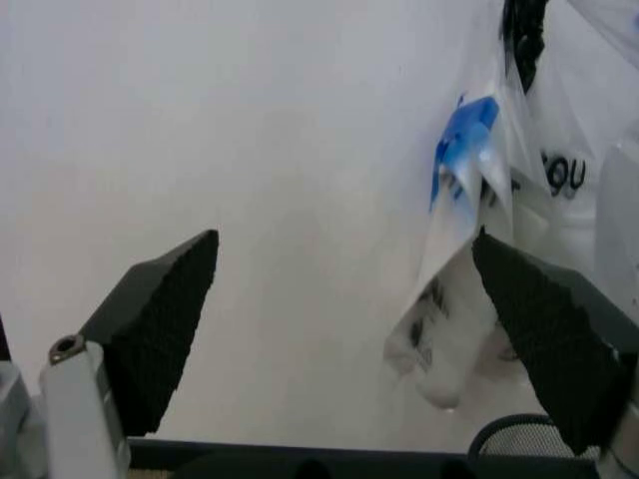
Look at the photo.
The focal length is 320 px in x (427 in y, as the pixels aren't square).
The extra depth of the spot at pixel (406, 379) over the garbage bag at pixel (464, 169) is 18.9cm.
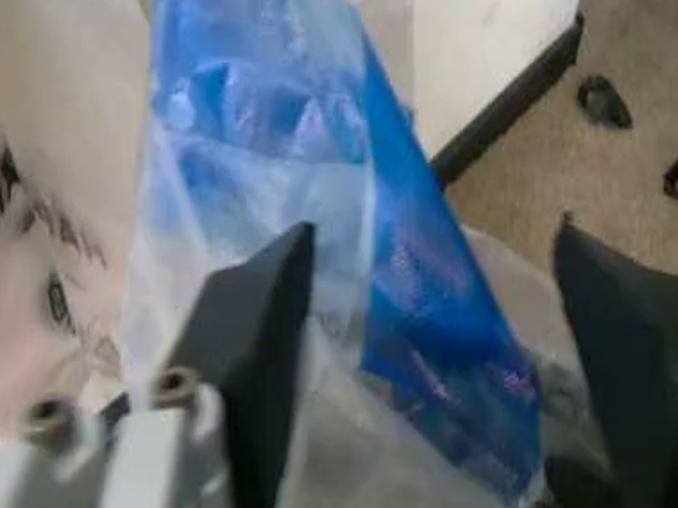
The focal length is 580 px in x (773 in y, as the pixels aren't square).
The extra depth of the spot at pixel (598, 90) over the spot at pixel (138, 83) is 48.5cm.
